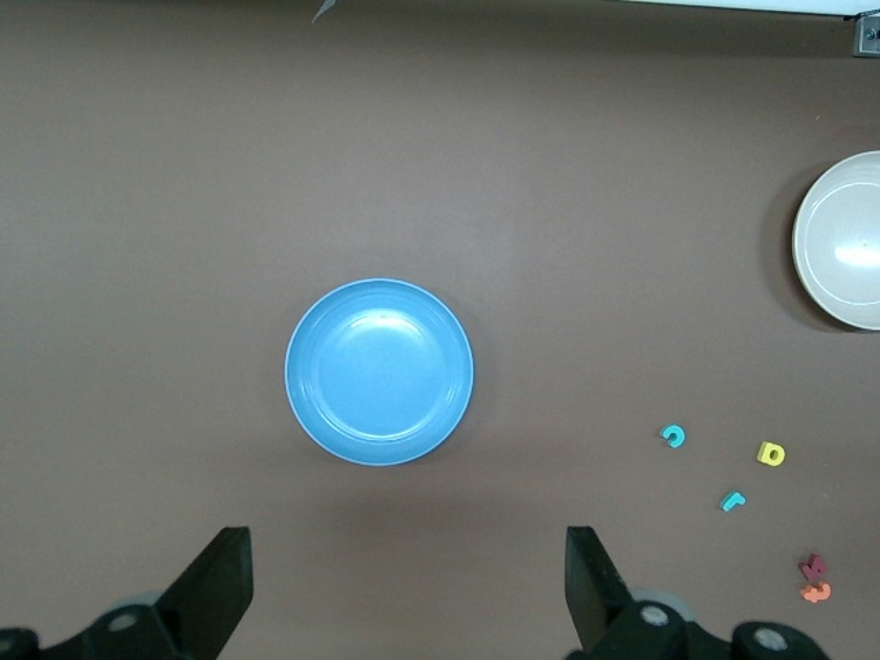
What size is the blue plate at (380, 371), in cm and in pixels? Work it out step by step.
Physical span: about 19.8 cm
Opposite edges: (285, 372), (473, 372)
Apparent span = 473 - 285 = 188 px
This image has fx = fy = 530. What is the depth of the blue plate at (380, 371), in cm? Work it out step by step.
Distance = focal length * physical span / apparent span = 530 * 19.8 / 188 = 55.8 cm
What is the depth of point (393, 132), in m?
0.580
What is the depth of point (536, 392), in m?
0.591
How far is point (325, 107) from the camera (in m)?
0.576
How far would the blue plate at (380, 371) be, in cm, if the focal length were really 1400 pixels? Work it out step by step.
Distance = focal length * physical span / apparent span = 1400 * 19.8 / 188 = 147.4 cm
